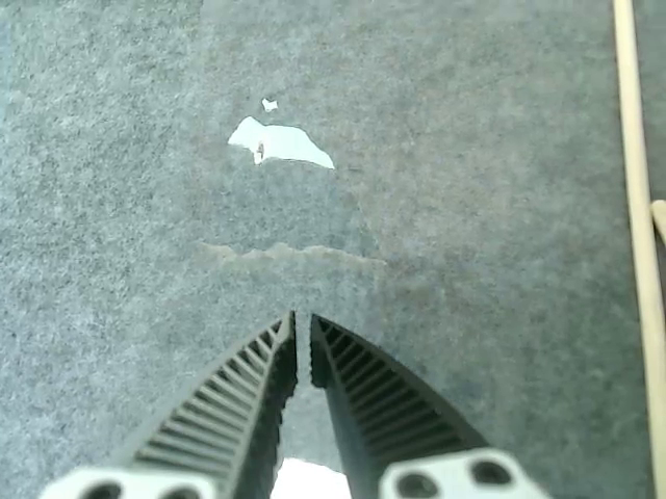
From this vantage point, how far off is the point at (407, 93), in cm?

About 18.4 centimetres

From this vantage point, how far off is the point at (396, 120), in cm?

About 18.3 centimetres

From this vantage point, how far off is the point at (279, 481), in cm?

About 16.2 centimetres

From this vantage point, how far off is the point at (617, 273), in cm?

About 14.9 centimetres

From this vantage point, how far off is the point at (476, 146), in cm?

About 17.1 centimetres

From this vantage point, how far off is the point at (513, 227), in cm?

About 16.1 centimetres

